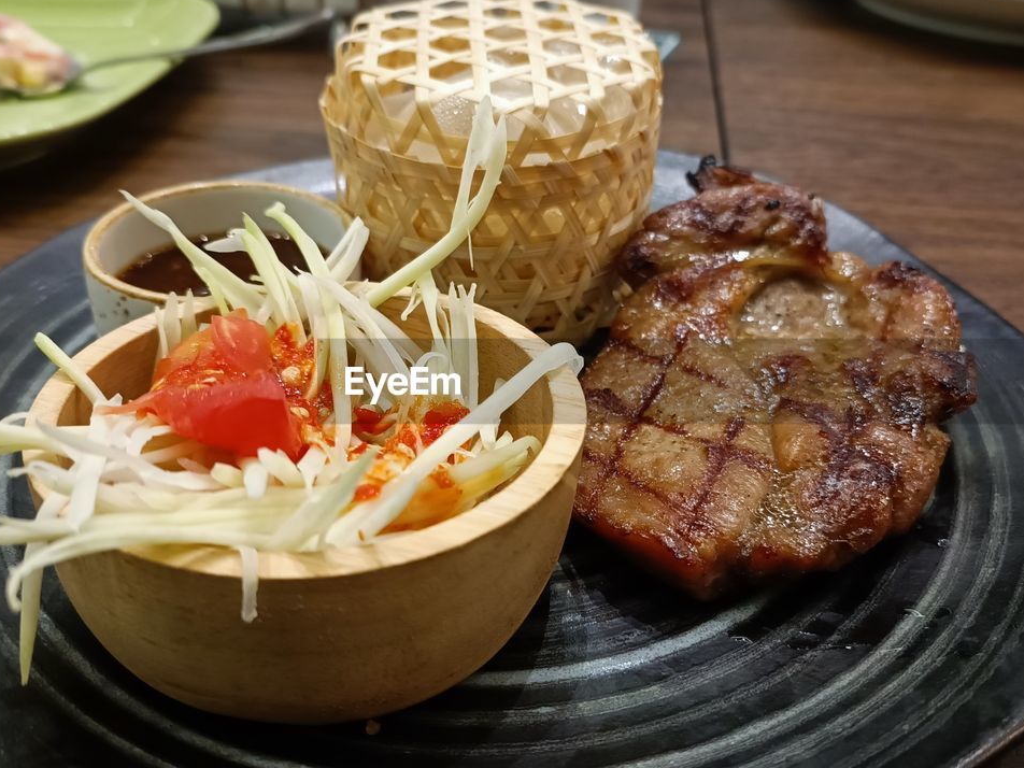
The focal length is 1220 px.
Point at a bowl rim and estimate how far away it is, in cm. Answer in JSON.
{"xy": [378, 551], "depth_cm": 23.5}
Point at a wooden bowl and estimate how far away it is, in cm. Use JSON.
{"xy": [336, 592], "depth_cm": 23.2}
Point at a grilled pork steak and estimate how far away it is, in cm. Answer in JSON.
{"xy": [765, 390], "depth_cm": 34.2}
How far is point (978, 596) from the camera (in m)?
0.297
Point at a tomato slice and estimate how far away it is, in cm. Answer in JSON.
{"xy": [224, 390], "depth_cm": 26.1}
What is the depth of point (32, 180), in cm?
50.9
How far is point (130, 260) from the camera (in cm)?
38.1
